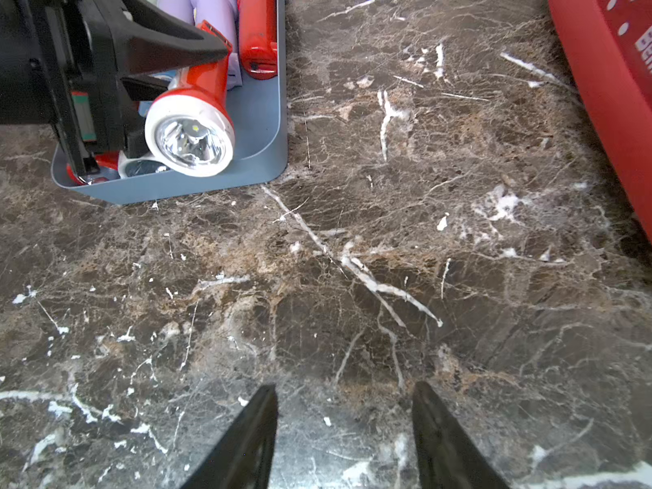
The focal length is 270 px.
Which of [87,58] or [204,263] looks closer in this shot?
[87,58]

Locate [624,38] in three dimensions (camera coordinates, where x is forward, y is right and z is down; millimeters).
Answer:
(164, 195, -126)

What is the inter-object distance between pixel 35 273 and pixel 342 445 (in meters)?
0.289

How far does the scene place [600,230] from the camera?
177 millimetres

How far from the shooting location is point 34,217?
0.899ft

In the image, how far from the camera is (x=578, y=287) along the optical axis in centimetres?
17.0

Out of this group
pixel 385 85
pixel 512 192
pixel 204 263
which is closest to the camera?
pixel 512 192

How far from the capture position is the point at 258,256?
0.220m

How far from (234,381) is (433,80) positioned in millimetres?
282

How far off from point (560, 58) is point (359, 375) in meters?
0.298

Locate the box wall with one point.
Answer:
(269, 127)

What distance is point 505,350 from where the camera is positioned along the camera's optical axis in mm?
168

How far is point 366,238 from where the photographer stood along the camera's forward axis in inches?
8.17

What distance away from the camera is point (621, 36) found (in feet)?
0.547

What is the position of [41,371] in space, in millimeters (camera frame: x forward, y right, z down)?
(224, -215, 90)

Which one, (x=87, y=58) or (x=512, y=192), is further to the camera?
(x=512, y=192)

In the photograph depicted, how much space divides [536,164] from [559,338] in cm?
11.9

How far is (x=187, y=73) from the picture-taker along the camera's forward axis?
178 mm
